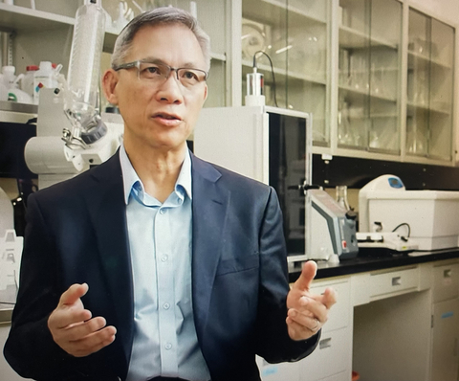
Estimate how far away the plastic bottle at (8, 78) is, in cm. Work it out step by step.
Endpoints: (7, 65), (8, 88)
True size: about 6.7 cm
Apparent size = sqrt((8 - 7)^2 + (88 - 65)^2) = 23 px
Focal length: about 530 px
Depth = focal length * true size / apparent size = 530 * 6.7 / 23 = 154.4 cm
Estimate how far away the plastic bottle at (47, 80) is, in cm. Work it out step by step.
Endpoints: (49, 61), (34, 103)
True size: about 13.2 cm
Apparent size = sqrt((49 - 34)^2 + (103 - 61)^2) = 45 px
Depth = focal length * true size / apparent size = 530 * 13.2 / 45 = 155.5 cm
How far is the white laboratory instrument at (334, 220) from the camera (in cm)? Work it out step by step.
Endpoints: (322, 189), (322, 258)
True size: about 27.5 cm
Apparent size = 258 - 189 = 69 px
Depth = focal length * true size / apparent size = 530 * 27.5 / 69 = 211.2 cm
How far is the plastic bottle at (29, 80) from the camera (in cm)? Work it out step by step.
Endpoints: (35, 65), (29, 94)
True size: about 9.1 cm
Apparent size = sqrt((35 - 29)^2 + (94 - 65)^2) = 30 px
Depth = focal length * true size / apparent size = 530 * 9.1 / 30 = 160.8 cm
